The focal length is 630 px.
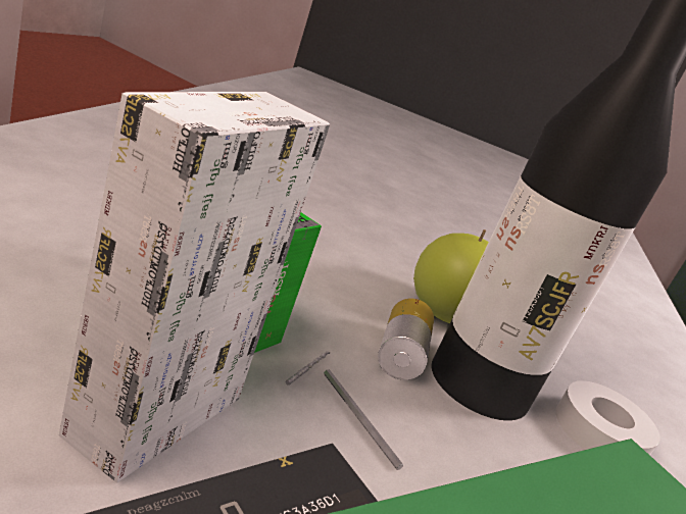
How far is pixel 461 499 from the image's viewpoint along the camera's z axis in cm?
24.4

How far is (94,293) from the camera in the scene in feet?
0.84

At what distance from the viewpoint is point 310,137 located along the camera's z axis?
0.902 feet

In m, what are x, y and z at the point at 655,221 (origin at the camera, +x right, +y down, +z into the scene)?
(1.257, -0.142, 2.484)

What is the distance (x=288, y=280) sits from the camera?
1.250 ft

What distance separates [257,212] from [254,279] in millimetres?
42

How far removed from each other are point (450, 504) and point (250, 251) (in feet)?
0.44

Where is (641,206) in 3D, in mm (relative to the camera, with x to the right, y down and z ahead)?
(174, -29, 360)

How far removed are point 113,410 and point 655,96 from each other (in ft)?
1.05

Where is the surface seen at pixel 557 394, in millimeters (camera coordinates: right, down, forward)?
(164, 105, 475)

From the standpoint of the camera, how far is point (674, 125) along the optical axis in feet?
7.79

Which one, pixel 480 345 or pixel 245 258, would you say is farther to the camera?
pixel 480 345

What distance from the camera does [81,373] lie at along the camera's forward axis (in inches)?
10.71

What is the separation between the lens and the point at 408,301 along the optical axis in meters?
0.46

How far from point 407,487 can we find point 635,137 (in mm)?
228

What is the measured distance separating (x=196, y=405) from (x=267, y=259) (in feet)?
0.27

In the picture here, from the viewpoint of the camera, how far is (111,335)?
0.841 feet

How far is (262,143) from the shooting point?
0.24 metres

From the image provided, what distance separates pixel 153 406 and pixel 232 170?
0.11m
